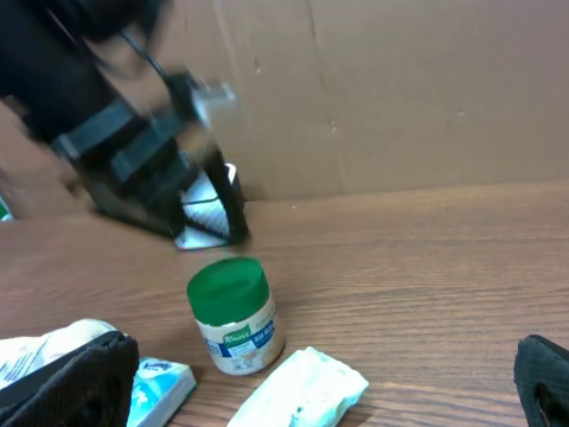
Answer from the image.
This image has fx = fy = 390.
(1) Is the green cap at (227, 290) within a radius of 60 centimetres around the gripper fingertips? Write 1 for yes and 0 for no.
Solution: 1
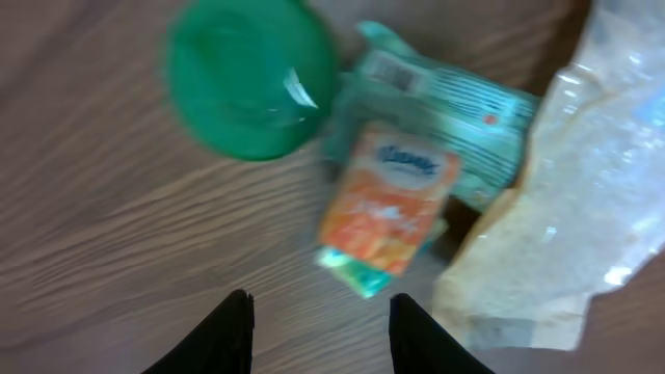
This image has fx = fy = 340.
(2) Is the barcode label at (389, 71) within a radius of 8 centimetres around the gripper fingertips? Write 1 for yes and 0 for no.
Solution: 0
